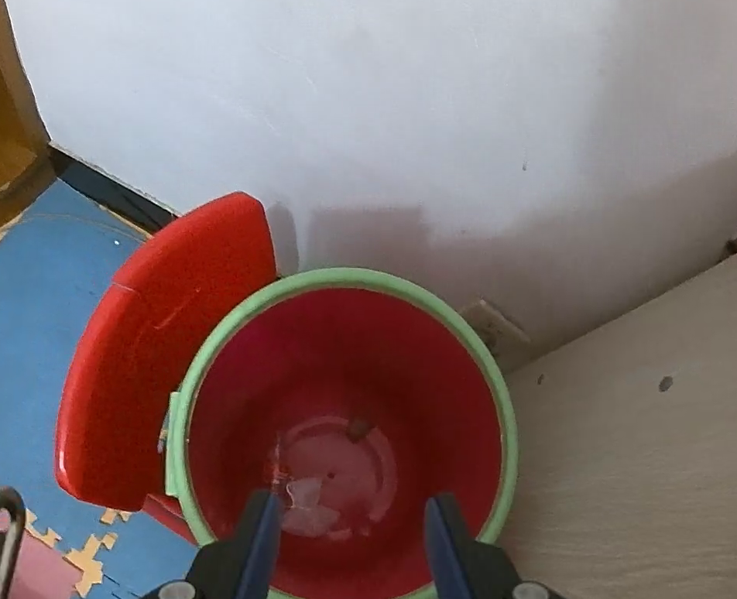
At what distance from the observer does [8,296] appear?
2.331 ft

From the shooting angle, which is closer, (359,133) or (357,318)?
(357,318)

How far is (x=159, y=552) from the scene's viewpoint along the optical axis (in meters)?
0.63

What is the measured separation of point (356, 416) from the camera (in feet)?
1.75

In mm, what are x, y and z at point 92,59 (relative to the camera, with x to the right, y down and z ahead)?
(-347, -332, 488)

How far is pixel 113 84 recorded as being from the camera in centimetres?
51.9

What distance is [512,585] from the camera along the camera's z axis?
2.89 inches

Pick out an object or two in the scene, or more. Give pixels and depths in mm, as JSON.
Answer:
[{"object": "bin", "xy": [344, 429], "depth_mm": 535}]

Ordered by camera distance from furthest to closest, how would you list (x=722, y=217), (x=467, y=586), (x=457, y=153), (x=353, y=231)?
(x=353, y=231), (x=457, y=153), (x=722, y=217), (x=467, y=586)

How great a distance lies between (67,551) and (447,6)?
872 mm

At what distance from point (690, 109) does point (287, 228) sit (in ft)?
1.64

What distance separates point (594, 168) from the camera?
0.34 metres

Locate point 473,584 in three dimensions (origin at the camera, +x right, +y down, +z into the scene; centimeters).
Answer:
(2.0, 5.2, 7.5)

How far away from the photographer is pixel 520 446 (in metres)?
0.43

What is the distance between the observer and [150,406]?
364 mm

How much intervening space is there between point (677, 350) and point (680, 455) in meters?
0.09

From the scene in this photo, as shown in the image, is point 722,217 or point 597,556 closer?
point 597,556

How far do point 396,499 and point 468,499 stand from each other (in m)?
0.18
